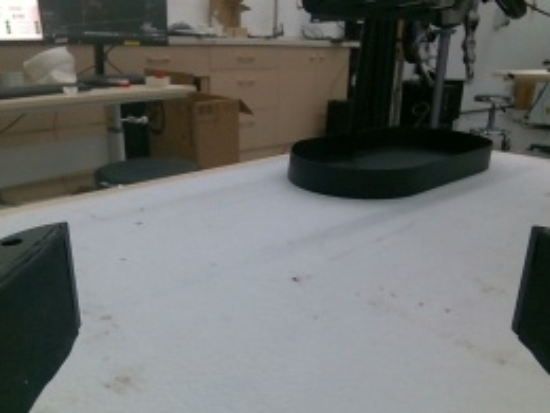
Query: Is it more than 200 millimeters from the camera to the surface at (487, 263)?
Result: Yes.
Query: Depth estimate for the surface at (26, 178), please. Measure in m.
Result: 1.821
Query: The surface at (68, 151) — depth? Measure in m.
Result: 1.931
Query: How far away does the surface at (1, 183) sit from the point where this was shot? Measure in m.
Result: 1.753
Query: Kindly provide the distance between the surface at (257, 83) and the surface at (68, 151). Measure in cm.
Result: 152.9
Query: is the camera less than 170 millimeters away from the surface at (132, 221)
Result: No.
